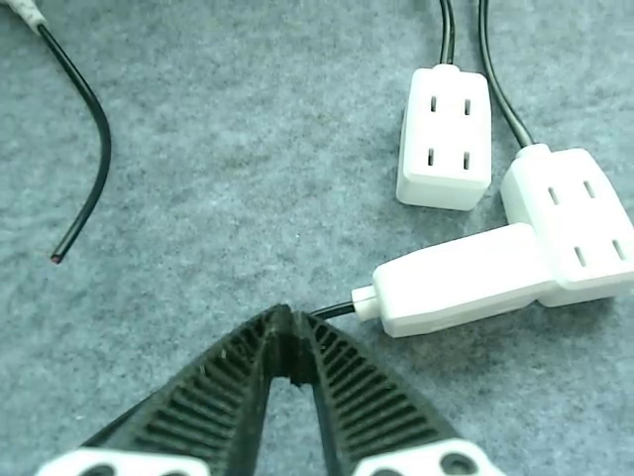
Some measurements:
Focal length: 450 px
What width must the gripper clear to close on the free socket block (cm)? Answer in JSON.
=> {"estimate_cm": 3.0}
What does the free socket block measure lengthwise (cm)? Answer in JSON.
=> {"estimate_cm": 5.4}
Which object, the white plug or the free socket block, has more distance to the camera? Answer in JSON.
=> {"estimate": "free socket block"}
